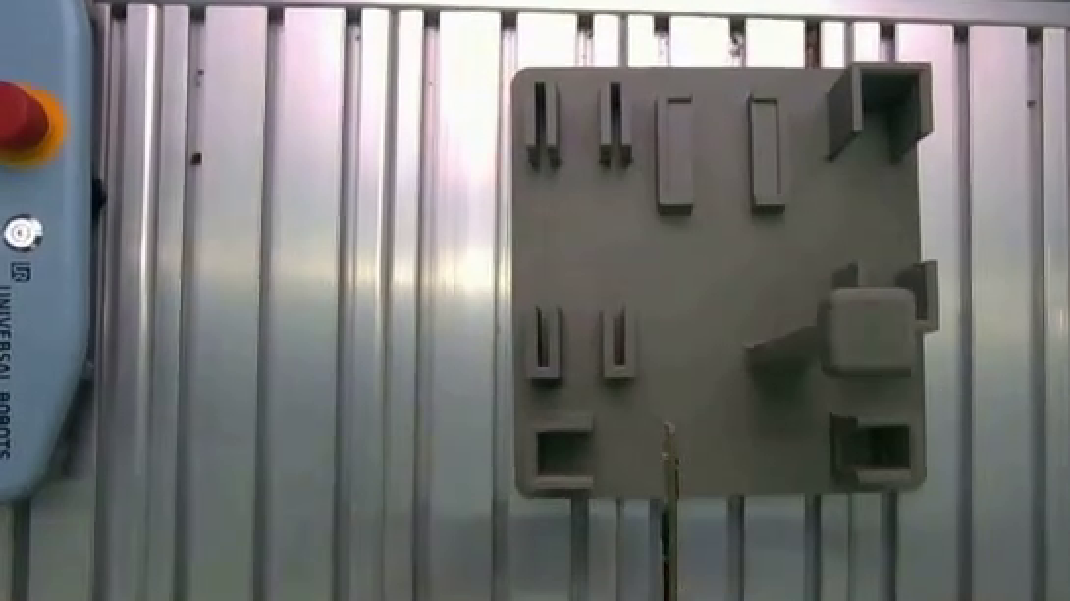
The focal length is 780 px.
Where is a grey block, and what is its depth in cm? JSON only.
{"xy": [695, 226], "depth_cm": 39.3}
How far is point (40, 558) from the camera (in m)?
0.383
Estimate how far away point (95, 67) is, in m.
0.392
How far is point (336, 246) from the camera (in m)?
0.393
